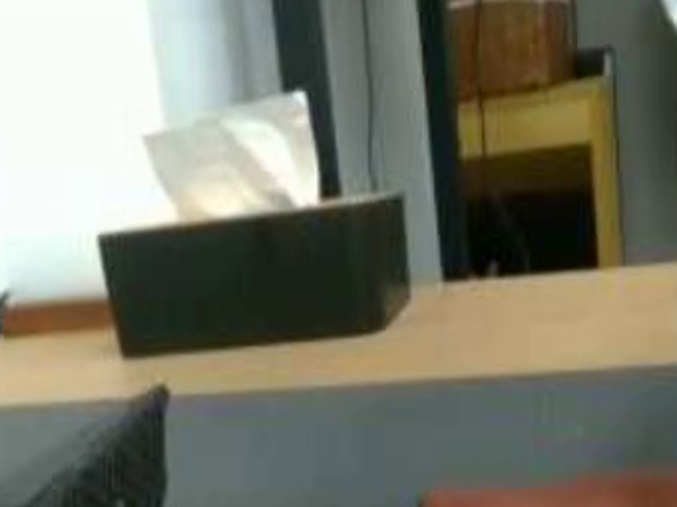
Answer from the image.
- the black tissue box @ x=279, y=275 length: 24 cm
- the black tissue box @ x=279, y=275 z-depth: 76 cm
